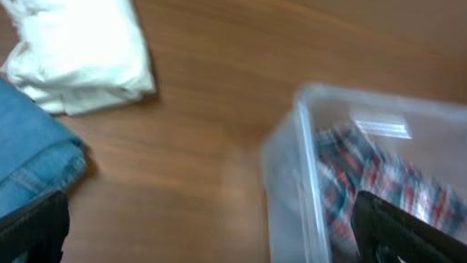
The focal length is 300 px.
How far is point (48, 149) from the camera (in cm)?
29.1
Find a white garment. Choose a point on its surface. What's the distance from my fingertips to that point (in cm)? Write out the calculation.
Where the fingertips would meet: at (210, 205), depth ≈ 9.5 cm
White garment: at (76, 64), depth ≈ 31.7 cm
Forward = object depth − fingertip depth = 31.7 − 9.5 = 22.2 cm
Right of the fingertips ≈ -14.7 cm
Down from the fingertips ≈ -7.3 cm
Total distance = √(forward² + right² + down²) = √(22.2² + (-14.7)² + (-7.3)²) = 27.6 cm
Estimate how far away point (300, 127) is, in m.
0.295
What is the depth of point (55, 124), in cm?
31.2
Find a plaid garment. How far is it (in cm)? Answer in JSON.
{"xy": [357, 168], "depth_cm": 34.6}
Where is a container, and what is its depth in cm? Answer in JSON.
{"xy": [440, 135], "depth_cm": 41.1}
